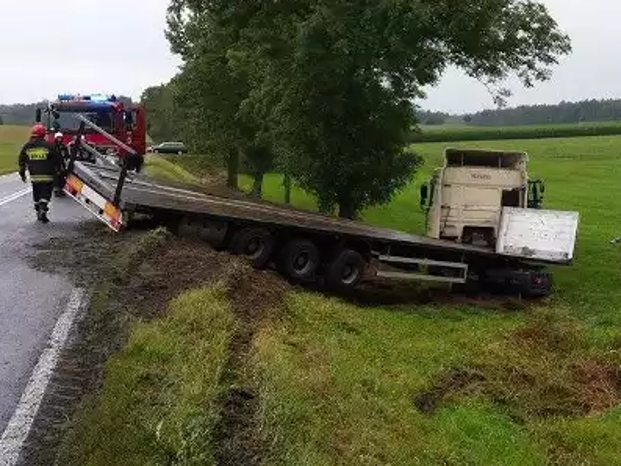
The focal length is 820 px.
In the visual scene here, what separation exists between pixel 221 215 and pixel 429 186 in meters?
8.00

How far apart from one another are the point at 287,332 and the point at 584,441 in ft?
9.99

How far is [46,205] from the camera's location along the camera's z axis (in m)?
13.8

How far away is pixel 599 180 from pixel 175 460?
4802 centimetres

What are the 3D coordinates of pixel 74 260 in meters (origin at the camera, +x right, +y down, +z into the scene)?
(-2.95, 0.34, 10.32)

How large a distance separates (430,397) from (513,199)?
36.4ft

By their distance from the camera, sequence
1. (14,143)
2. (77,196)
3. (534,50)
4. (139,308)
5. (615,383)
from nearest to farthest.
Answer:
(139,308)
(615,383)
(77,196)
(534,50)
(14,143)

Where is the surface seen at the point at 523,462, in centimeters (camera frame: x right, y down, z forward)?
(171, 184, 656)

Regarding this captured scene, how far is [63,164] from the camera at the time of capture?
45.3 feet

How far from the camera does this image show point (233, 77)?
28.9m

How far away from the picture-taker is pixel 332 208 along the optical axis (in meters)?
21.9

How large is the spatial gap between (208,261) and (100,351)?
3.77 meters

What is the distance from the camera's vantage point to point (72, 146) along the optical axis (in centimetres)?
1348

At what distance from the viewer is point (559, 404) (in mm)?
8378

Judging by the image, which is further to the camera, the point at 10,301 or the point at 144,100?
the point at 144,100

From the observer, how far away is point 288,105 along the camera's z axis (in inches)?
782

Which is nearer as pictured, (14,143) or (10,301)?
(10,301)

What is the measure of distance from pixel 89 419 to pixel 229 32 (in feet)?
59.0

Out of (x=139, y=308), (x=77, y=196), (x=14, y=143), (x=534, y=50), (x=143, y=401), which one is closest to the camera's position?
(x=143, y=401)

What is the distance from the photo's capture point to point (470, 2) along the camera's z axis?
17095 millimetres

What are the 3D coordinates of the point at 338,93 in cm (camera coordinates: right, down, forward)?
(66, -329, 1935)

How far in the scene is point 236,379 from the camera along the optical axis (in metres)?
6.31
